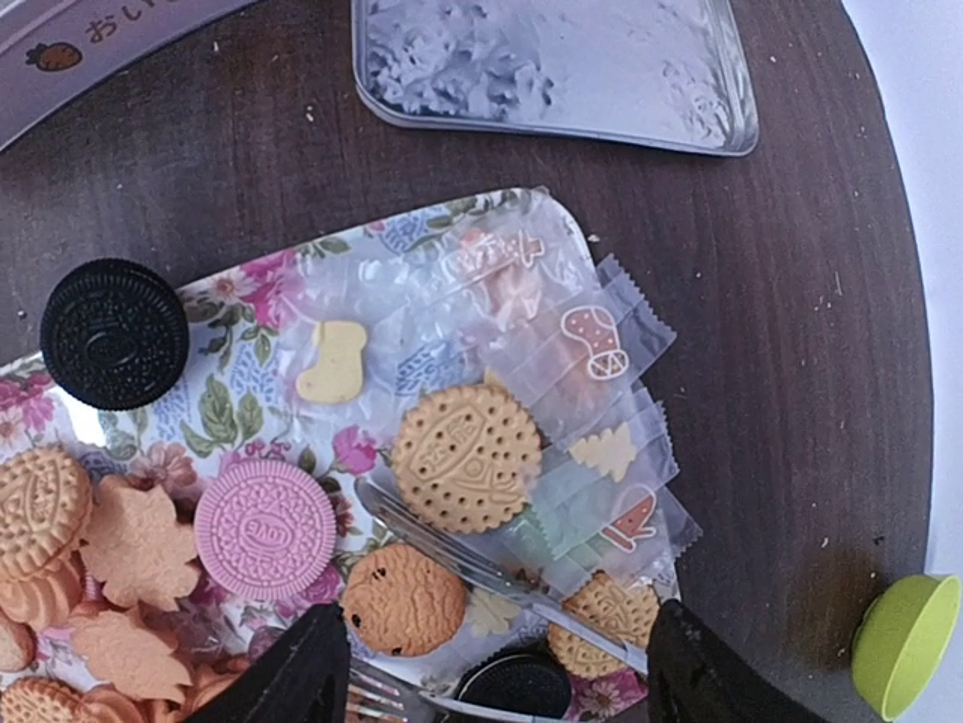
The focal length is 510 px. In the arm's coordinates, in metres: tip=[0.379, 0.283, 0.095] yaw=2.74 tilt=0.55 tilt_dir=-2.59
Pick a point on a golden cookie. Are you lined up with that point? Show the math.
Golden cookie: at (402, 603)
Going straight down, the gripper lands at: (431, 542)
Gap right in the picture ≈ -0.010 m
Gap up in the picture ≈ -0.023 m
Picture right, in the arm's axes = (cos(yaw), sin(yaw)) = (cos(2.74), sin(2.74)) = (-0.920, 0.391)
Picture up, in the arm's axes = (-sin(yaw), cos(yaw)) = (-0.391, -0.920)
Move = gap right × picture right + gap up × picture up = -0.010 × (-0.920, 0.391) + (-0.023) × (-0.391, -0.920) = (0.018, 0.017) m
Target = tip + move = (0.379, 0.283) + (0.018, 0.017) = (0.397, 0.300) m
Distance to move = √(0.018² + 0.017²) = 0.025 m
Lined up (within 0.02 m)? 0.025 ≥ 0.02, so no
